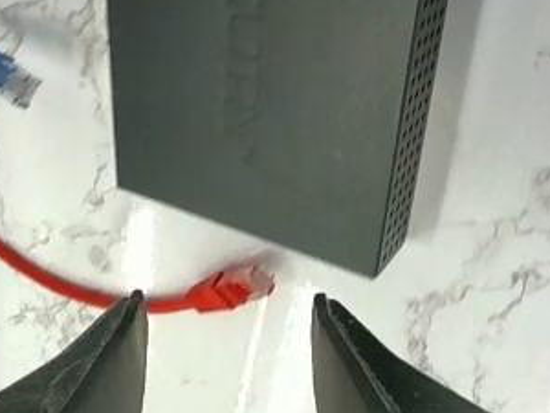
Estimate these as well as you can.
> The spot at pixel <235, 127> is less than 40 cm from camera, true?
Yes
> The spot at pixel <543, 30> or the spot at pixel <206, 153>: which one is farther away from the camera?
The spot at pixel <206, 153>
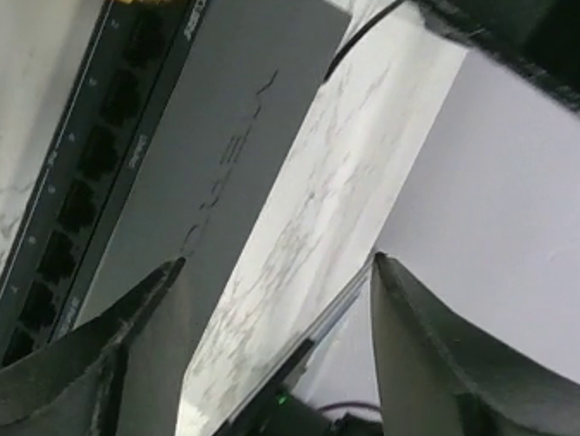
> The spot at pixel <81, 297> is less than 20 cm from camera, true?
Yes
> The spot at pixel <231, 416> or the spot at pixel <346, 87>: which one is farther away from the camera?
The spot at pixel <231, 416>
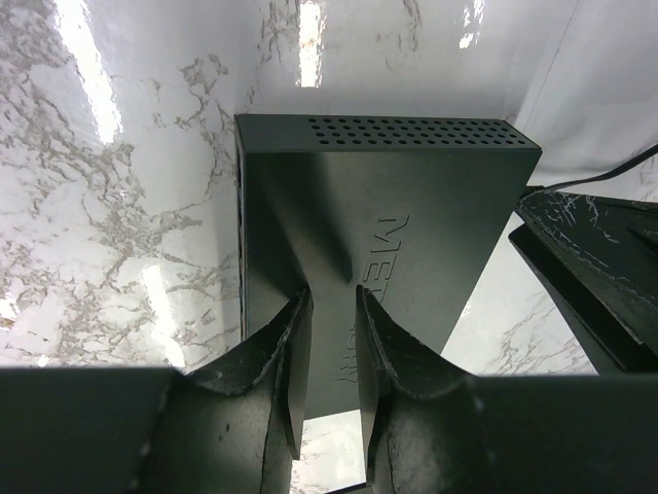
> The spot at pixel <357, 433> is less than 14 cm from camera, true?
No
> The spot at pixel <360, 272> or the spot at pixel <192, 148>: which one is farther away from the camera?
The spot at pixel <360, 272>
